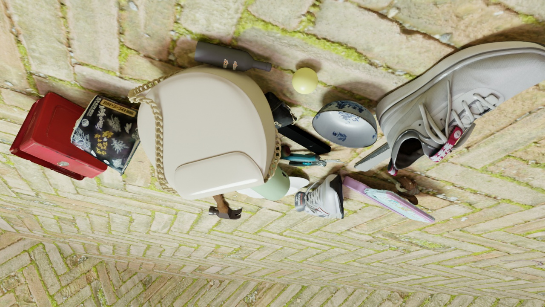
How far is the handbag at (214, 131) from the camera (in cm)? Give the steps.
Opposite edges: (143, 150), (272, 114)
Real size parallel to the image plane ≈ 21.3 cm
Size in pixels = √((272 − 143)² + (150 − 114)²) = 134 px
Focal length ≈ 390 px
Depth = focal length × real size ÷ size in pixels = 390 × 21.3 ÷ 134 = 62.0 cm
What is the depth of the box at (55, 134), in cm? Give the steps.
Opposite edges: (22, 124), (107, 166)
Real size parallel to the image plane ≈ 19.3 cm
Size in pixels = √((107 − 22)² + (166 − 124)²) = 95 px
Depth = focal length × real size ÷ size in pixels = 390 × 19.3 ÷ 95 = 79.2 cm
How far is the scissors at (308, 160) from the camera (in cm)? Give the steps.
Opposite edges: (281, 159), (341, 161)
Real size parallel to the image plane ≈ 13.2 cm
Size in pixels = √((341 − 281)² + (161 − 159)²) = 60 px
Depth = focal length × real size ÷ size in pixels = 390 × 13.2 ÷ 60 = 85.8 cm
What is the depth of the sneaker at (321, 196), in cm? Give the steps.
Opposite edges: (294, 196), (343, 196)
Real size parallel to the image plane ≈ 12.4 cm
Size in pixels = 343 − 294 = 49 px
Depth = focal length × real size ÷ size in pixels = 390 × 12.4 ÷ 49 = 98.7 cm
